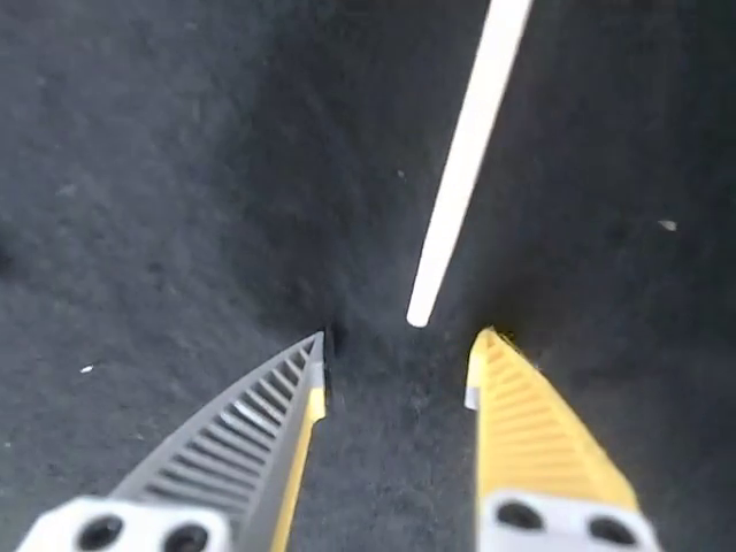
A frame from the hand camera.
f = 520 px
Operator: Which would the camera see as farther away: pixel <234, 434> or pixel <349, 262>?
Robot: pixel <349, 262>
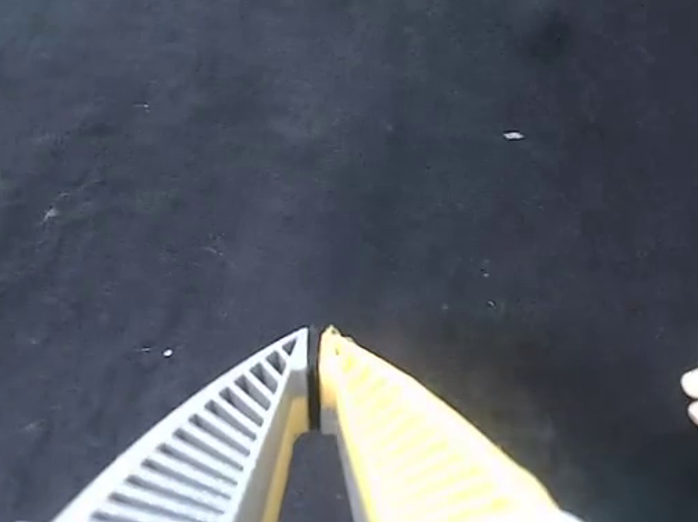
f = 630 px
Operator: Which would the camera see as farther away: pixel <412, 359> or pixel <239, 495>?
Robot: pixel <412, 359>
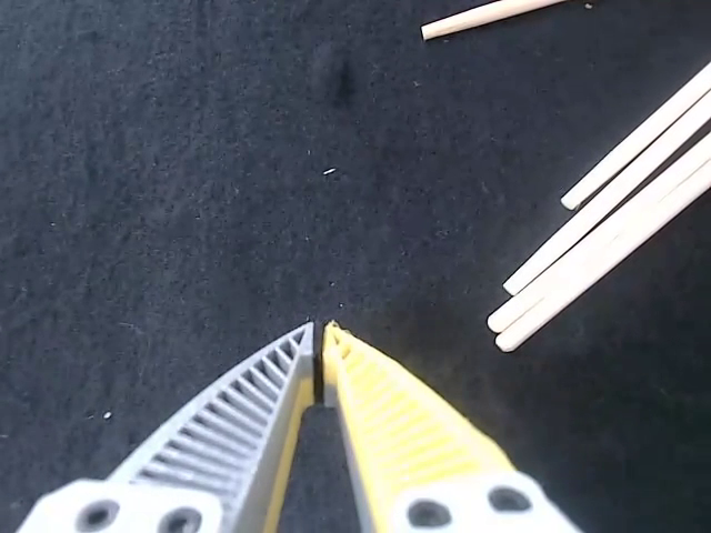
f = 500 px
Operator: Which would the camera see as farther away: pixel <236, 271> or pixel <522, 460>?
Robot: pixel <236, 271>
